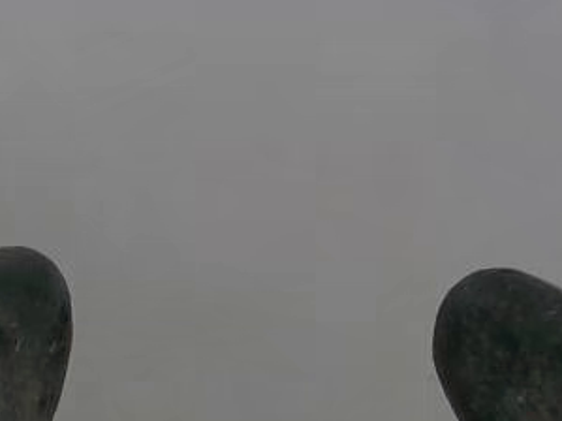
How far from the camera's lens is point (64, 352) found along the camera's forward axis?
100 mm

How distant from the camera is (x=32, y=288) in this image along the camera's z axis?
0.088 m

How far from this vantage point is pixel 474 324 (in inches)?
3.79

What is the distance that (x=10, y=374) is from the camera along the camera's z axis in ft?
0.235

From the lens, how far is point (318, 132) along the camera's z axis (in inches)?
11.37

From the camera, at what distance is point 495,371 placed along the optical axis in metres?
0.090

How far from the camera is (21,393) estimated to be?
0.248ft

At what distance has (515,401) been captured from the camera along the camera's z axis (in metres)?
0.085
